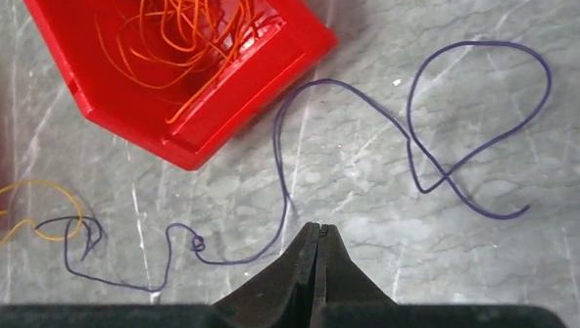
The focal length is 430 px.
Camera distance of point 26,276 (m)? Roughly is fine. 0.41 m
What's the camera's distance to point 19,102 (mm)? 396 mm
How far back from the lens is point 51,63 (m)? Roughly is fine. 0.37 m
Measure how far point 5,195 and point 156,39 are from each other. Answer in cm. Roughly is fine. 25 cm
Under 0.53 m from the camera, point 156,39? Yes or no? yes
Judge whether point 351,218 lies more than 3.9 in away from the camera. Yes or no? yes
